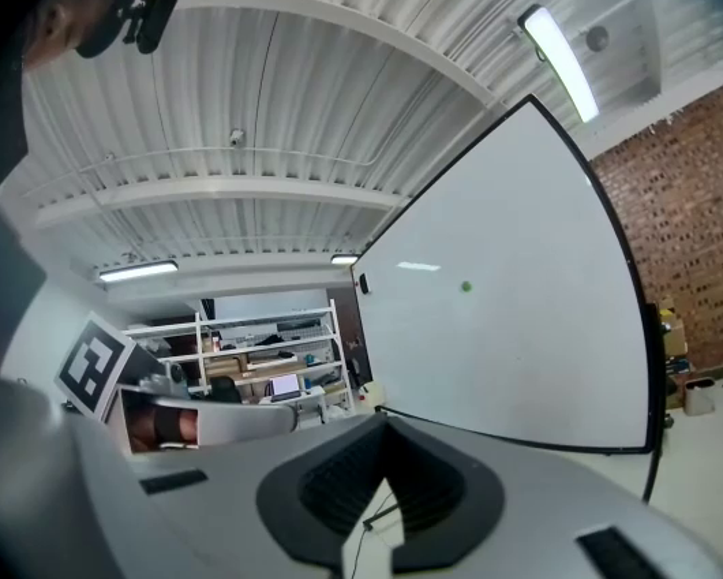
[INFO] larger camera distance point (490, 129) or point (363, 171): point (363, 171)
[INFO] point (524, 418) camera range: 0.40 metres
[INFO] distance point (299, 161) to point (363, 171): 0.68 metres
